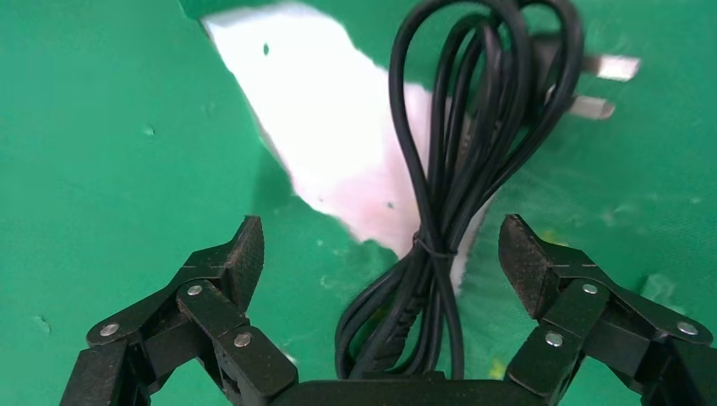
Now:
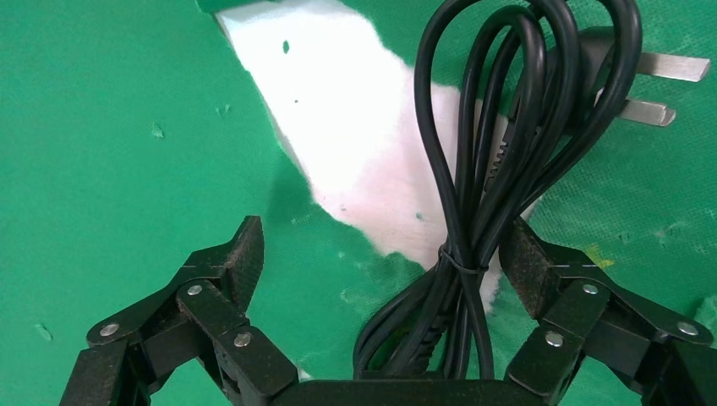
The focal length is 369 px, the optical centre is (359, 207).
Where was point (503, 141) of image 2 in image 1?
[468, 135]
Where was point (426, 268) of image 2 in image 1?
[400, 254]
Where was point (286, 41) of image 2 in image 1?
[266, 44]
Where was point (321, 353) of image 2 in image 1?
[304, 338]
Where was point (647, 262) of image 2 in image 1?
[597, 244]
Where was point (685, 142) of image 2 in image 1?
[625, 133]
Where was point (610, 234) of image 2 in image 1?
[563, 219]
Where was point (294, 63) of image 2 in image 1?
[274, 64]
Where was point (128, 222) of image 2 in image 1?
[123, 216]
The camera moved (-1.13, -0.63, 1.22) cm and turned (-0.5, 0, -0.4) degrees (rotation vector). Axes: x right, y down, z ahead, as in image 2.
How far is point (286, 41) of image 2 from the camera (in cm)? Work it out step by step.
In image 1: (266, 44)
Lens distortion: small
With the camera's turn undone = (266, 44) rotated by (0.5, 0, 0.4) degrees = (267, 39)
Disparity in x = 267 - 286 = -19 px
Pixels from centre = 267 - 359 = -92 px
Depth = (focal length × move right - pixels from centre × move ahead) / disparity = (369 × (-1.13) - (-92) × 1.22) / (-19) = (-416.97 - (-112.24)) / (-19) = -304.73 / (-19) = 16.0 cm
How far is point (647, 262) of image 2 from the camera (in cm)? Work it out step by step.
In image 1: (597, 244)
Lens distortion: small
With the camera's turn undone = (597, 244) rotated by (0.5, 0, 0.4) degrees = (597, 242)
Disparity in x = 597 - 647 = -50 px
Pixels from centre = 597 - 359 = 238 px
Depth = (focal length × move right - pixels from centre × move ahead) / disparity = (369 × (-1.13) - 238 × 1.22) / (-50) = (-416.97 - 290.36) / (-50) = -707.33 / (-50) = 14.1 cm
